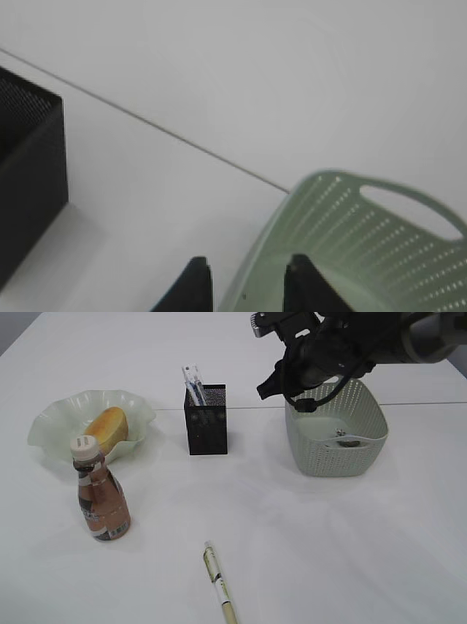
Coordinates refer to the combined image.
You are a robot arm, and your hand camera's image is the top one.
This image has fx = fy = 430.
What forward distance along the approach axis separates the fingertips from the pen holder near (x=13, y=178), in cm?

7.2 cm

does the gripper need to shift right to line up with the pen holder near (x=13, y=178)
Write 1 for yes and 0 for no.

0

